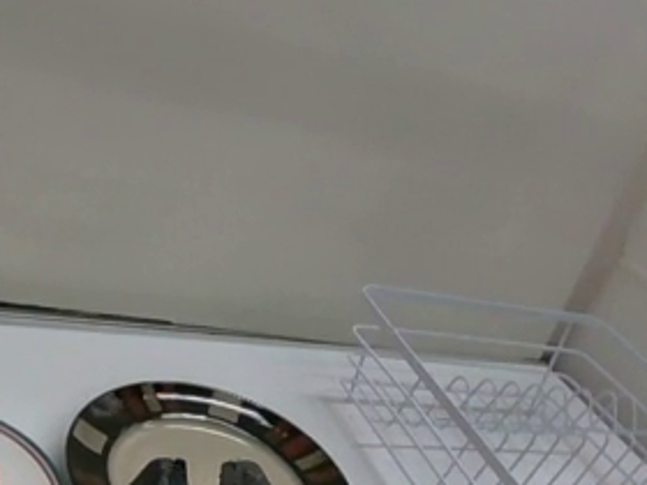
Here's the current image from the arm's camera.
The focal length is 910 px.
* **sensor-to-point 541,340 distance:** 116.0 cm.
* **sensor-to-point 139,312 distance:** 87.2 cm.
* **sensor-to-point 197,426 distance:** 71.2 cm.
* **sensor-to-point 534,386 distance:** 105.0 cm.
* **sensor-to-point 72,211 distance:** 78.9 cm.
